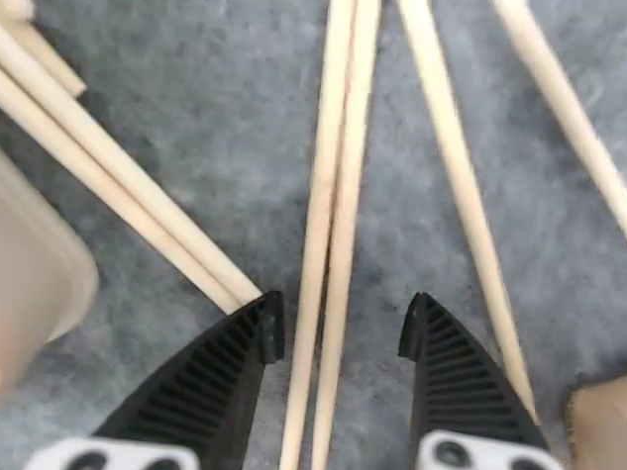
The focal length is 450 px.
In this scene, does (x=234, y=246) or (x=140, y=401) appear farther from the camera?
(x=234, y=246)

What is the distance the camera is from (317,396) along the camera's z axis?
15.0 cm

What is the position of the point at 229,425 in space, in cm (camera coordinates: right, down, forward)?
(-1.7, 3.9, 9.3)

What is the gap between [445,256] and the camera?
143 mm

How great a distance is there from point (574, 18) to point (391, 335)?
0.350 ft

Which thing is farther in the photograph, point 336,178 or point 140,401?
point 336,178

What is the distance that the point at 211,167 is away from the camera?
4.76 inches

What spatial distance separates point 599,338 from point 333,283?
0.106m

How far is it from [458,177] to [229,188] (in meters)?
0.067

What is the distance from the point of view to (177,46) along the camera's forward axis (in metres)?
0.110

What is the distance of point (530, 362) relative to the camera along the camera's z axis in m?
0.163

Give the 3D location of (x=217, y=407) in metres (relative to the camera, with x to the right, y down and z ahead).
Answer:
(-0.020, 0.035, 0.091)

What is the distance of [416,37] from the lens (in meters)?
0.119

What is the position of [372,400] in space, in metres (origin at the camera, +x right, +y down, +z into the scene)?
(0.021, 0.057, 0.156)

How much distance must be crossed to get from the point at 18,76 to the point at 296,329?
97mm

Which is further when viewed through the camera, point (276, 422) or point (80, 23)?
point (276, 422)

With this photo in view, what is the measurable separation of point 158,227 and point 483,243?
96 mm

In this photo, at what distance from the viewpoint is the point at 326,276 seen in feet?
0.449

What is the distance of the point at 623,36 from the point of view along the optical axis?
13.0 centimetres

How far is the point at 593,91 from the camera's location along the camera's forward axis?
13.3 centimetres

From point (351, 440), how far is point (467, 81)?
0.407 feet
